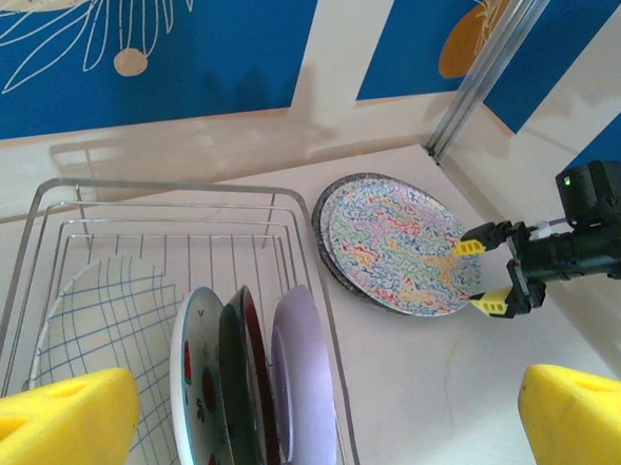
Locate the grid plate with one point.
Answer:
(110, 318)

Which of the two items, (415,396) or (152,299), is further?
(415,396)

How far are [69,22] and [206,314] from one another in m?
0.32

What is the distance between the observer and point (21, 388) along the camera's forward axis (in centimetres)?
43.4

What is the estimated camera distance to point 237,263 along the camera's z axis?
1.902 feet

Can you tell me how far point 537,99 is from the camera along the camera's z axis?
0.72 metres

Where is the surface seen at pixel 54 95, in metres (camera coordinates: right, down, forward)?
(-0.283, -0.151, 0.461)

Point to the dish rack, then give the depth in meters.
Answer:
(162, 188), 0.599 meters

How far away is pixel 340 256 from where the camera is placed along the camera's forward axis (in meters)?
0.61

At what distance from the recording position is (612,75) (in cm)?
61.5

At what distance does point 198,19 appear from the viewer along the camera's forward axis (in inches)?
18.51

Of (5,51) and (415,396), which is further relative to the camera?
(415,396)

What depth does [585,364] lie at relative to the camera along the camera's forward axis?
0.64 m

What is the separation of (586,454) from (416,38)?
0.69m

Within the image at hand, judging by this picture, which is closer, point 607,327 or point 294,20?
point 294,20

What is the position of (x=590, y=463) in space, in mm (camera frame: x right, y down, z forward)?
(48, 40, 69)

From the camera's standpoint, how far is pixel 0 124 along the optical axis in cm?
45.8

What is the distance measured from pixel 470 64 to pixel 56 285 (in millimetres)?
765

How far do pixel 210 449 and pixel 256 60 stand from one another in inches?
17.96
